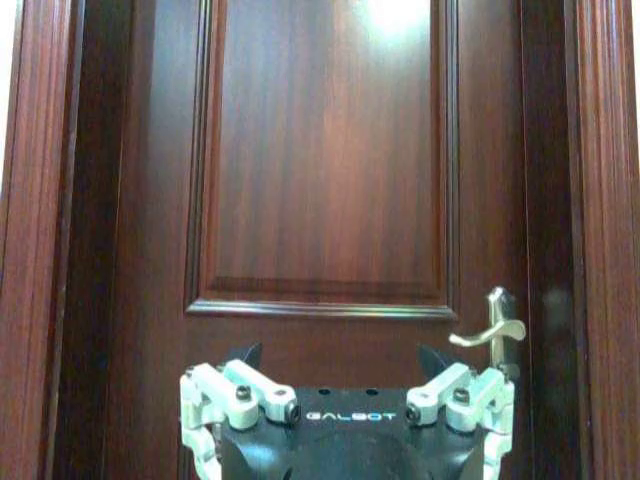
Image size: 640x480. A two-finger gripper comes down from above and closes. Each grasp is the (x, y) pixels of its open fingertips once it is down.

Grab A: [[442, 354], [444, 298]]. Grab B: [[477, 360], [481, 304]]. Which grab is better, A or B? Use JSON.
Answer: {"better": "B", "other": "off_balance"}

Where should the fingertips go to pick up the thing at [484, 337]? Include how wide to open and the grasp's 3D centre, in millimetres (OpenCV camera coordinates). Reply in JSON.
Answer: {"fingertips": [[478, 317], [481, 347]], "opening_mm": 36, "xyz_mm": [249, 106, 515]}

